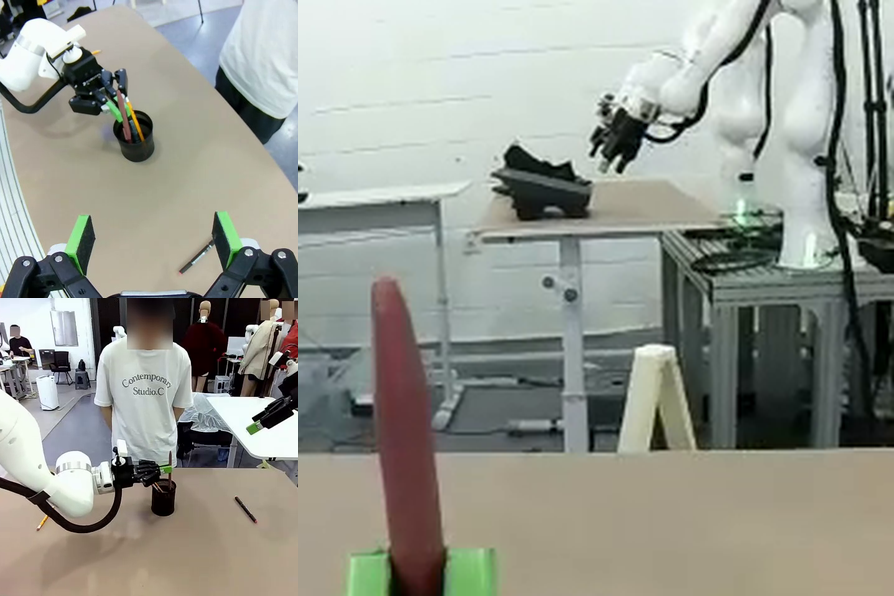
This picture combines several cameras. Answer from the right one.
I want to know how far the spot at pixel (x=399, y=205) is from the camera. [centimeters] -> Maybe 330.2 centimeters.
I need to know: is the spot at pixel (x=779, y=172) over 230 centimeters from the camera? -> yep
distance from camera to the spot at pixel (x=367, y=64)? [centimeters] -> Around 400.8 centimeters.
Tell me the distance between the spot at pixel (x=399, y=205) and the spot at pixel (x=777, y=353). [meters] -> approx 1.460 meters
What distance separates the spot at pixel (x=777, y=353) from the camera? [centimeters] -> That's 288.8 centimeters.
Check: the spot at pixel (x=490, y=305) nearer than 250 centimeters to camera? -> nope
